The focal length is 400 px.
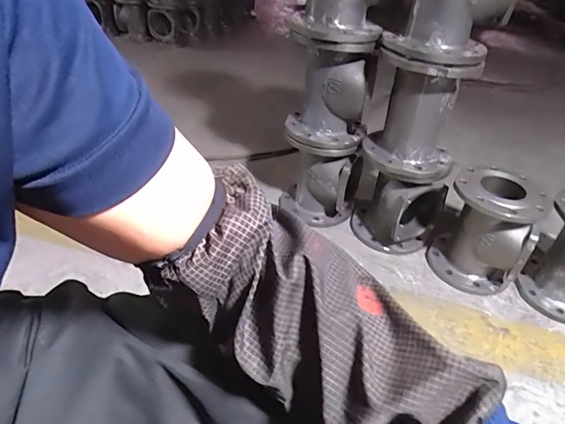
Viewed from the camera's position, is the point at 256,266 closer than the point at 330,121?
Yes

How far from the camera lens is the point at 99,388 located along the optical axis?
0.988 feet

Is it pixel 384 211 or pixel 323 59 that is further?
pixel 384 211

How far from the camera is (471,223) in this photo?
2.785 ft

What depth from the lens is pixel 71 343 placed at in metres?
0.320

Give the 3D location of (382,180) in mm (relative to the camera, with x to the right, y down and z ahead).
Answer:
(259, -80, 1001)

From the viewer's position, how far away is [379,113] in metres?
1.434

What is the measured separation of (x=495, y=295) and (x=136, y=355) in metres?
0.870

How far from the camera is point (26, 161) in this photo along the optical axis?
0.177 meters

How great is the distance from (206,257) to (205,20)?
2354 millimetres

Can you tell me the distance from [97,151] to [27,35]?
4.9cm

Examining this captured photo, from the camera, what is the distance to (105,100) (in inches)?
7.42

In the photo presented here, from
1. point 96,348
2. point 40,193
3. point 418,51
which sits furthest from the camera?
point 418,51

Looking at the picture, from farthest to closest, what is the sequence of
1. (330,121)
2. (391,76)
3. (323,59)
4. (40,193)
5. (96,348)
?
(391,76) > (330,121) > (323,59) > (96,348) > (40,193)

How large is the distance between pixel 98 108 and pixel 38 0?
0.145ft

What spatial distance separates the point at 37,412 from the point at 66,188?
207 mm

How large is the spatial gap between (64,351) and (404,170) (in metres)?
0.729

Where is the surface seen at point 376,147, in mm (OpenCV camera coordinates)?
(224, -152, 923)

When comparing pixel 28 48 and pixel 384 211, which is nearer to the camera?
pixel 28 48

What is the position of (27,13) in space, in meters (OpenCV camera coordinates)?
(-0.096, -0.075, 0.160)

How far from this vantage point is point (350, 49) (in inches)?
30.70

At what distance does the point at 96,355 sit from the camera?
12.13 inches

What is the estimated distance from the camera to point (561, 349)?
0.785 metres
